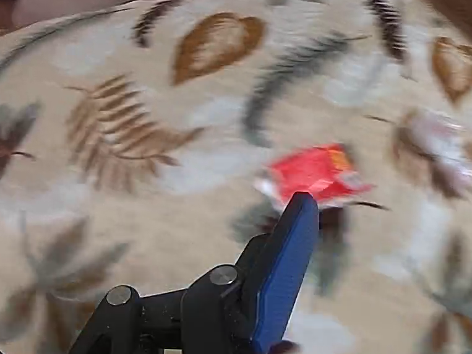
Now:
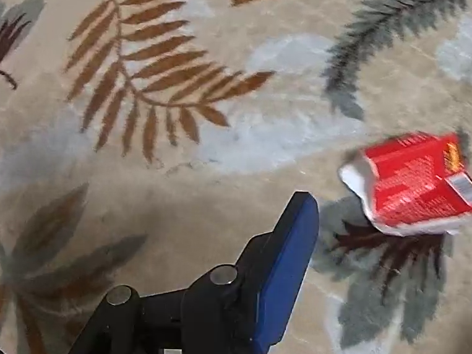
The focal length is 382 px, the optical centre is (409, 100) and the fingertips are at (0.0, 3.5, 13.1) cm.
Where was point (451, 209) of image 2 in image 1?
[342, 195]
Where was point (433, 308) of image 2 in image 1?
[340, 271]
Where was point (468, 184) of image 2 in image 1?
[354, 176]
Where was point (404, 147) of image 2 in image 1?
[298, 158]
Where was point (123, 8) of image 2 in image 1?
[97, 101]
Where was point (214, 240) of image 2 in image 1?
[179, 239]
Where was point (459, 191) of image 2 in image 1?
[346, 182]
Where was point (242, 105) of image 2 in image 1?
[187, 151]
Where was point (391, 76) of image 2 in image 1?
[289, 114]
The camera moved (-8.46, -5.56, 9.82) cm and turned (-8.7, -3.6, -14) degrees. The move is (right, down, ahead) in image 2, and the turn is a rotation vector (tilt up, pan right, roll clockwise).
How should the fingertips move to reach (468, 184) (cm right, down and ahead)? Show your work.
Match in image 1: (354, 176)
Lens distortion: small
Without the rotation = (354, 176) rotated by (8.7, 3.6, 14) degrees = (369, 105)
Disparity in x = 369 - 468 = -99 px
Pixels from centre = 369 - 409 = -40 px
Depth = (focal length · move right - pixels from centre · move ahead) / disparity = (382 · (-8.46) - (-40) · 9.82) / (-99) = (-3231.72 - (-392.8)) / (-99) = -2838.92 / (-99) = 28.7 cm
Right of the camera = (x - centre x) · depth / focal length = (468 - 409) · 28.7 / 382 = 4.4 cm
Down from the camera = (y - centre y) · depth / focal length = (184 - 100) · 28.7 / 382 = 6.3 cm
Offset = (right, down, depth) - fingertips = (4.4, 6.3, 28.7) - (0.0, 3.5, 13.1) = (4.4, 2.8, 15.6) cm
Between the fingers? no
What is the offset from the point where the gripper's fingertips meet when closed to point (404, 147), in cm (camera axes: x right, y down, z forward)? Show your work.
Match in image 1: (298, 158)
Lens distortion: too large to triangulate
Depth by eye ≈ 26.3 cm
Right of the camera = (x - centre x) · depth / focal length = (404 - 409) · 26.3 / 382 = -0.3 cm
Down from the camera = (y - centre y) · depth / focal length = (147 - 100) · 26.3 / 382 = 3.2 cm
Offset = (right, down, depth) - fingertips = (-0.3, 3.2, 26.3) - (0.0, 3.5, 13.1) = (-0.3, -0.3, 13.2) cm
Between the fingers? no
